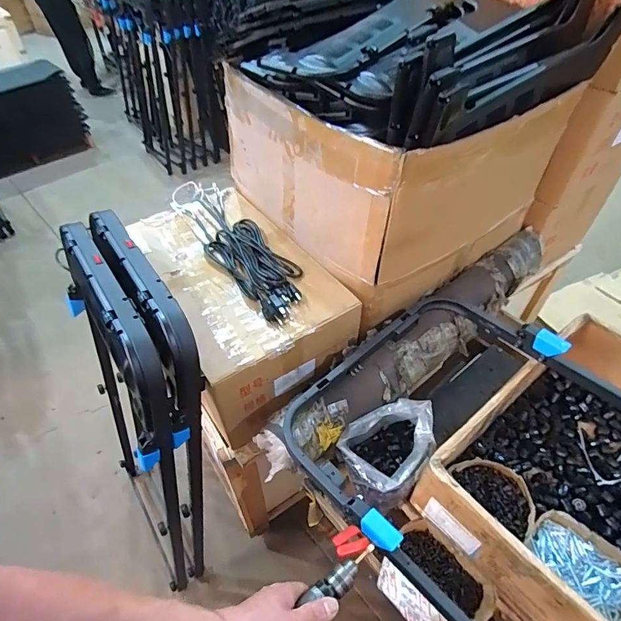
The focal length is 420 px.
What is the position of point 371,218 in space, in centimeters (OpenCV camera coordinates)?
(10.7, -16.2, 76.7)

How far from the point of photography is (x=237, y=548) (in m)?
1.377

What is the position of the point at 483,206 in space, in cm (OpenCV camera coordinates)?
(34.0, -20.3, 86.3)

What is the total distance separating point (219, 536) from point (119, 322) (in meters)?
1.085

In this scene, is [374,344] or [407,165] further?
[374,344]

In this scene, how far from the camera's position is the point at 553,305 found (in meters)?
1.982

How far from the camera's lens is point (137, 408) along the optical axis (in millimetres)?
671

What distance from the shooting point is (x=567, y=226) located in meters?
1.201

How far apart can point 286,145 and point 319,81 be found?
13.9 centimetres

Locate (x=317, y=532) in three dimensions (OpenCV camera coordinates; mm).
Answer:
(24, 760, 1367)

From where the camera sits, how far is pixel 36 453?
156.0 centimetres

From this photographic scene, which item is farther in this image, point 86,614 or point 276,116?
point 276,116

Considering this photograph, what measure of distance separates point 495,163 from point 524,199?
0.272m

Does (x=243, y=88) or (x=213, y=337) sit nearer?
(x=213, y=337)

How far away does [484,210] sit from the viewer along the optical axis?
877 mm

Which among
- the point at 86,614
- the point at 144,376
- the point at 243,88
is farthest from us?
the point at 243,88

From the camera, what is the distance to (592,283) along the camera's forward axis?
6.963 feet

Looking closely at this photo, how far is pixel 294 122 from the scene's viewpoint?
2.609ft

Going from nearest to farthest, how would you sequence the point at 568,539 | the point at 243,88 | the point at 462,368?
1. the point at 568,539
2. the point at 243,88
3. the point at 462,368

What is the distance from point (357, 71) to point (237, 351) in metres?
0.522

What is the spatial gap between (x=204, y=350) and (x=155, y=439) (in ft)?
0.593

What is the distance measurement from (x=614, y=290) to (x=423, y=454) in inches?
71.60

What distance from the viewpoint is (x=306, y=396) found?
722 mm
